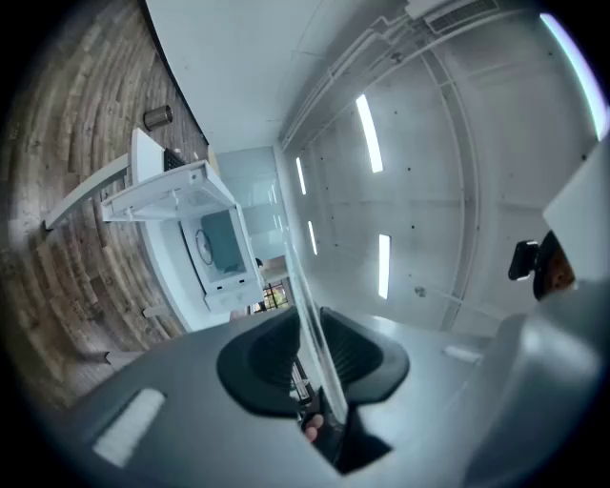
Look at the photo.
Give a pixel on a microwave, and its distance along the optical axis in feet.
(x=215, y=243), 2 feet
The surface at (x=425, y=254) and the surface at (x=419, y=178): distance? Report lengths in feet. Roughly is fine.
4
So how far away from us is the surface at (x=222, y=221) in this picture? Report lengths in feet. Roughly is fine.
2
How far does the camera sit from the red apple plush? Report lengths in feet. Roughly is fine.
not in frame
